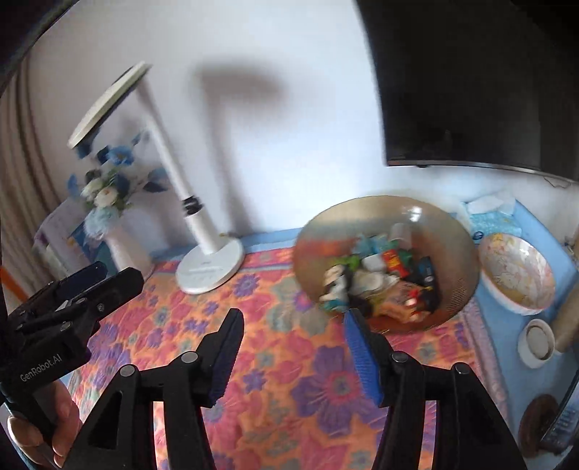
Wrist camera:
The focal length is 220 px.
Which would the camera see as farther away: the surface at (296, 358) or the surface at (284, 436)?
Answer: the surface at (296, 358)
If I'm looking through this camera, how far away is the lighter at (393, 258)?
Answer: 30.2 cm
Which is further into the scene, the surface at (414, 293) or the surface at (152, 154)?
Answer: the surface at (152, 154)
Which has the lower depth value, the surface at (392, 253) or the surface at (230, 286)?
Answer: the surface at (392, 253)
